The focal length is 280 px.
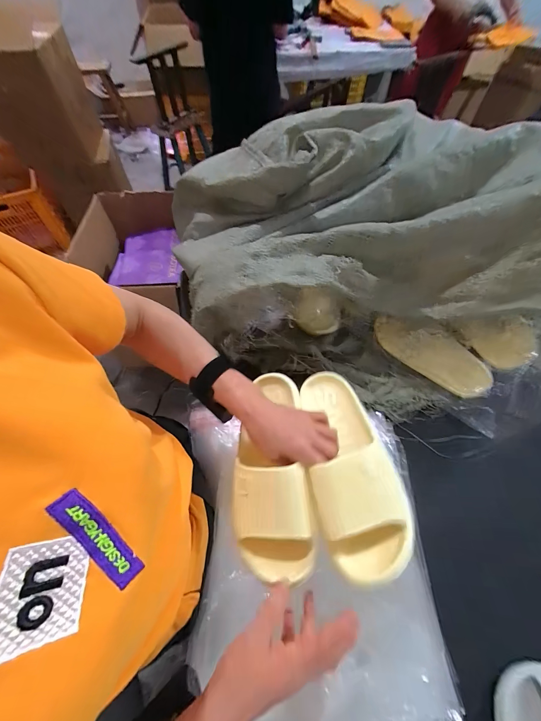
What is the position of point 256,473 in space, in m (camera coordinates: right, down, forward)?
(-0.016, 0.131, 0.327)

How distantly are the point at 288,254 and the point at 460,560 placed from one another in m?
0.58

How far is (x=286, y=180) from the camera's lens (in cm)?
48.6

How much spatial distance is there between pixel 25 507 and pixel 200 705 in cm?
25.2

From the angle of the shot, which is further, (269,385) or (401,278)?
(401,278)

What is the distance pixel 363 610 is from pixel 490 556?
0.24 m

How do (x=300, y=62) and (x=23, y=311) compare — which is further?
(x=300, y=62)

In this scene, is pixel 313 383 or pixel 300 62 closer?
pixel 313 383

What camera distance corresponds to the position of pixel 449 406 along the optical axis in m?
0.55

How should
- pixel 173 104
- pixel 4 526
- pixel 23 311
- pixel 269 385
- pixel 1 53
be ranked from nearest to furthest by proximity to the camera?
pixel 4 526
pixel 23 311
pixel 269 385
pixel 1 53
pixel 173 104

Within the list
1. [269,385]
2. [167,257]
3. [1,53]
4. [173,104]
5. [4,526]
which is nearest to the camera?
[4,526]

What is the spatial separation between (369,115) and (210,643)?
86.2 centimetres

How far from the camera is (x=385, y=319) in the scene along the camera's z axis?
0.55 metres

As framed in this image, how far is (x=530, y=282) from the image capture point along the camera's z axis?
0.46 m

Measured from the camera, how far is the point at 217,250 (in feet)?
1.72

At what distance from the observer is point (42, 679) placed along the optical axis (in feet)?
0.39

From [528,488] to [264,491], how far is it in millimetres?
463

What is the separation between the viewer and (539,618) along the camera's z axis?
40.4 centimetres

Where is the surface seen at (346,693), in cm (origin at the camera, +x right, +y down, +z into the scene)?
(9.1, 40.1, 33.8)

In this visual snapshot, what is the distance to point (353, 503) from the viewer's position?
31.0 centimetres

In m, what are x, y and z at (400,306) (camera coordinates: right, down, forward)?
(0.243, -0.101, 0.525)

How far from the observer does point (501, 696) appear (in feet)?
1.21

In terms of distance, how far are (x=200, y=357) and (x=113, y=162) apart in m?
2.33
